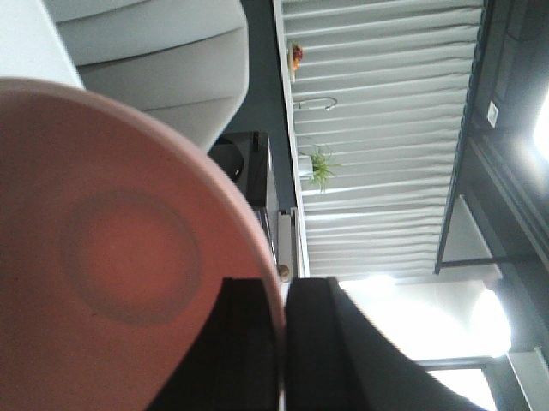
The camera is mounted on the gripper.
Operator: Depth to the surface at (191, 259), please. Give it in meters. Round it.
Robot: 0.16
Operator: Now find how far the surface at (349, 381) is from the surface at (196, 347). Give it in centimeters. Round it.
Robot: 3
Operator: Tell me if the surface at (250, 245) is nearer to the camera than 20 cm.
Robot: Yes.
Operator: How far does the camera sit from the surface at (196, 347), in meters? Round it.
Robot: 0.09
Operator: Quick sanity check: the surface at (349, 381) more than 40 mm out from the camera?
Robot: Yes.
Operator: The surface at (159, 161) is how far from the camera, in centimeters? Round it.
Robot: 14
